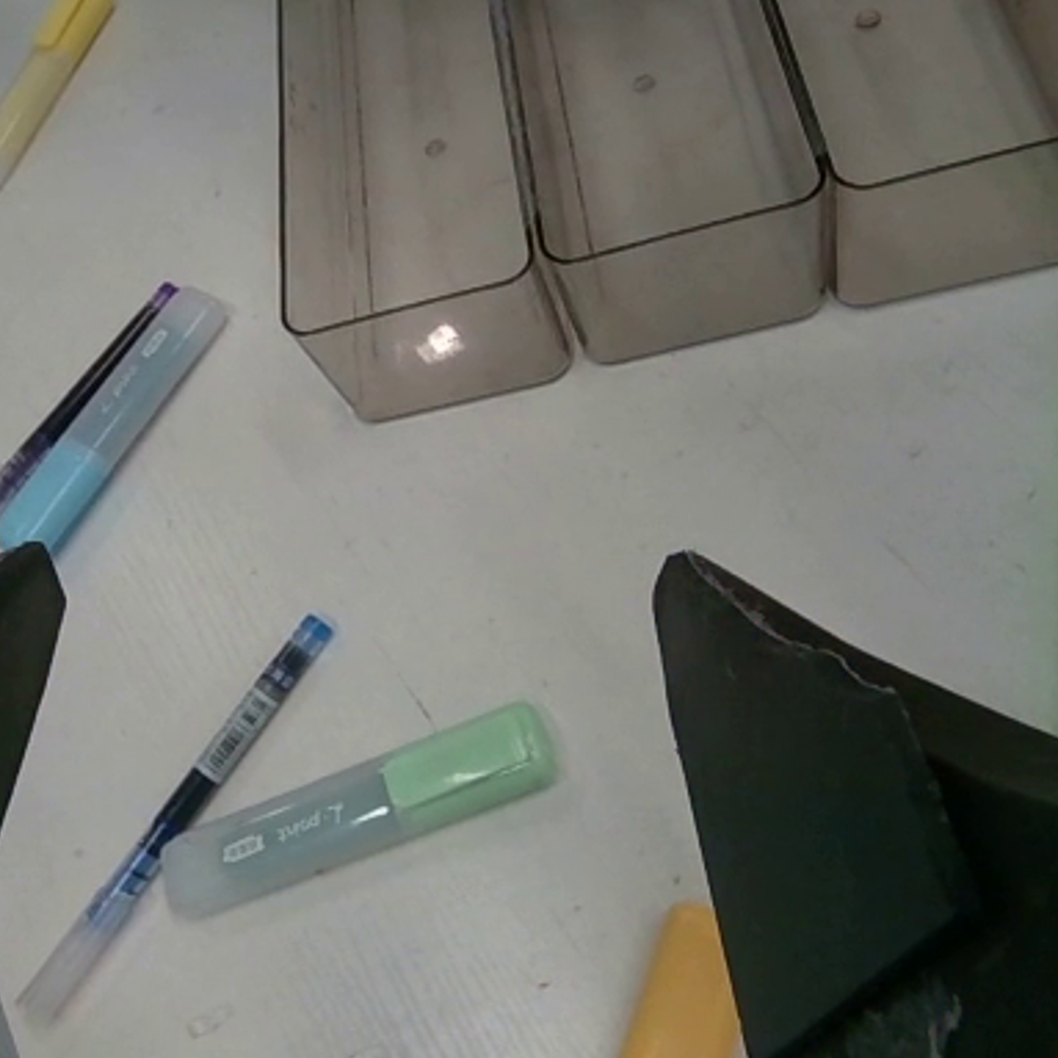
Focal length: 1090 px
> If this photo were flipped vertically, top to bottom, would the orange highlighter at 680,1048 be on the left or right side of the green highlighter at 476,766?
right
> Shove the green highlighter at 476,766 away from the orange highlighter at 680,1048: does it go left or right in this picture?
left
